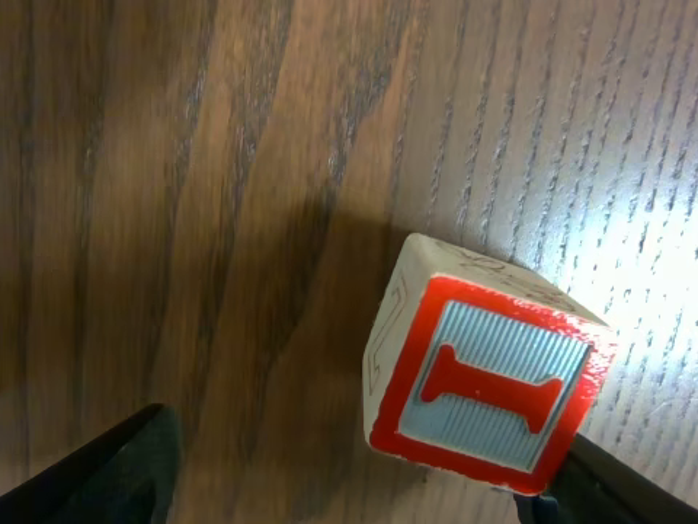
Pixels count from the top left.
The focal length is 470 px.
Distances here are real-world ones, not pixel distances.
The segment joining pixel (285, 270) and pixel (671, 83) has a length of 8.0 centimeters.
Pixel (135, 402) sits 10.4 centimeters from the camera.
From the viewpoint of this photo, pixel (682, 63) is 8.6 centimeters away.
